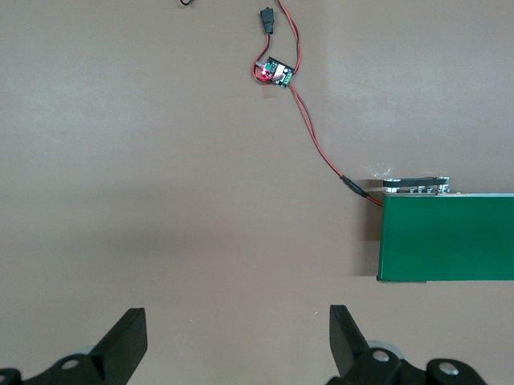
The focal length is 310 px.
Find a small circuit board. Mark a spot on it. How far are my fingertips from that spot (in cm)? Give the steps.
Where the fingertips would meet: pixel (240, 313), depth ~ 16.4 cm
Small circuit board: pixel (279, 72), depth ~ 52.6 cm
Ahead = object depth - fingertip depth = 52.6 - 16.4 = 36.2 cm
Right of the fingertips ~ 4.3 cm
Down from the fingertips ~ -27.2 cm
Distance = sqrt(ahead**2 + right**2 + down**2) = sqrt(36.2**2 + 4.3**2 + (-27.2)**2) = 45.5 cm
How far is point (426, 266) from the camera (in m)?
0.525
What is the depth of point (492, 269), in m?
0.524
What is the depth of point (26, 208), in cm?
58.2
